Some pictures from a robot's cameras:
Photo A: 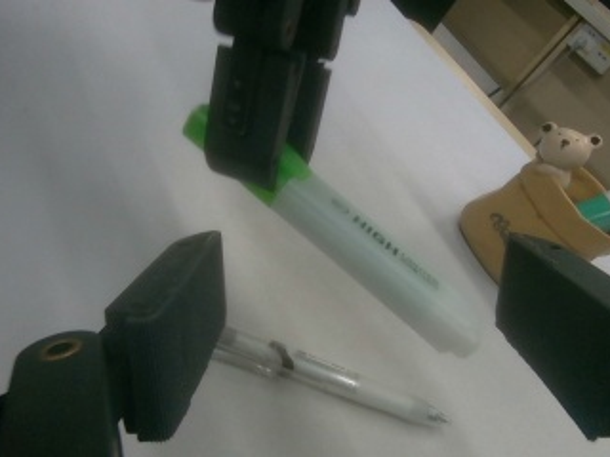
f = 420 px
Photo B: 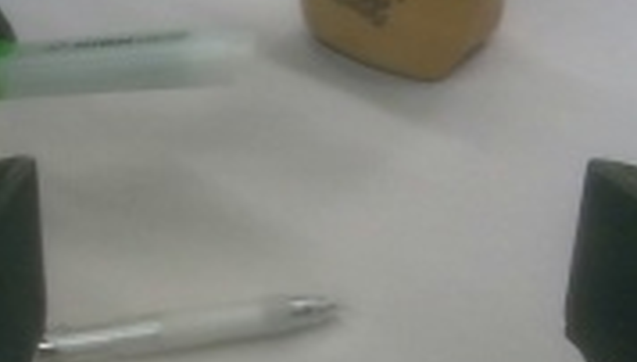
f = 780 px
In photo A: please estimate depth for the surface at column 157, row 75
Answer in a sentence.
The z-distance from the camera to the surface at column 157, row 75 is 26.9 cm.
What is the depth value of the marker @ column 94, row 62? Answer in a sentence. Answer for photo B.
From where the picture was taken, the marker @ column 94, row 62 is about 23.4 cm away.
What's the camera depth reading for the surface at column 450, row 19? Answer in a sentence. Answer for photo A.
The z-distance from the camera to the surface at column 450, row 19 is 175.9 cm.
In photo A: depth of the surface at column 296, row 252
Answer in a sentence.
Looking through the camera, the surface at column 296, row 252 is about 23.0 cm away.
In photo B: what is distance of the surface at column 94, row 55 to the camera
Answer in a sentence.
The surface at column 94, row 55 has a depth from the camera of 23.4 cm.
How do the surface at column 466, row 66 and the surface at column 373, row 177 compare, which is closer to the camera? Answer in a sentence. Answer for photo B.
Between the surface at column 466, row 66 and the surface at column 373, row 177, the lens is nearest to the surface at column 373, row 177.
